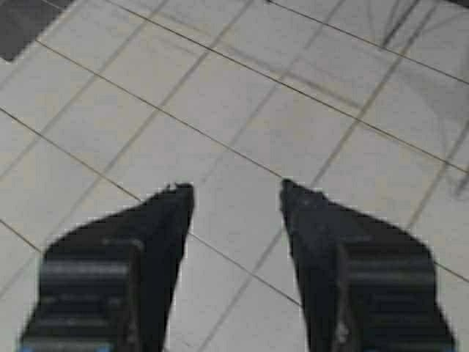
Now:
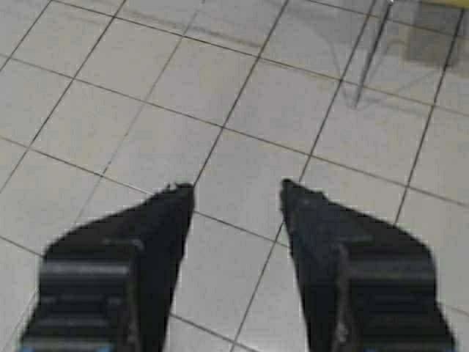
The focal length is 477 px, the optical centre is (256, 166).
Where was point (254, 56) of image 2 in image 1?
[353, 118]
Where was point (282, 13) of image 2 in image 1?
[391, 74]
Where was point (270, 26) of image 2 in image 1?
[376, 87]
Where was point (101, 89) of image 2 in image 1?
[186, 124]
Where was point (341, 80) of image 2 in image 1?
[446, 162]
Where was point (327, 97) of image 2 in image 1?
[429, 179]
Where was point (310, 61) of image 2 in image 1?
[414, 135]
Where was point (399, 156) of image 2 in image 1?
out of view
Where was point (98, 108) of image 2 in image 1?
[180, 145]
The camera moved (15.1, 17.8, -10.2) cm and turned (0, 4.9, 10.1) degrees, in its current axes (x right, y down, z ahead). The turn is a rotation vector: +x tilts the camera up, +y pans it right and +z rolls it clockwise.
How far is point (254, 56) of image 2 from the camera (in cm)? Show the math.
Match in image 1: (353, 118)
Lens distortion: small
Without the rotation = (353, 118) rotated by (0, -4.9, -10.1) degrees = (302, 106)
Shift in y = 106 - 56 = 50 px
Pixels from centre = 106 - 166 = -60 px
Depth = (focal length * move down - pixels from centre * move ahead) / shift = (477 * 17.8 - (-60) * (-10.2)) / 50 = (8490.6 - 612) / 50 = 7878.6 / 50 = 157.6 cm
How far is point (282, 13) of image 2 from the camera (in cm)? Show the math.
Match in image 1: (391, 74)
Lens distortion: small
Without the rotation = (391, 74) rotated by (0, -4.9, -10.1) degrees = (330, 57)
Shift in x = 330 - 282 = 48 px
Pixels from centre = 330 - 256 = 74 px
Depth = (focal length * move right - pixels from centre * move ahead) / shift = (477 * 15.1 - 74 * (-10.2)) / 48 = (7202.7 - (-754.8)) / 48 = 7957.5 / 48 = 165.8 cm
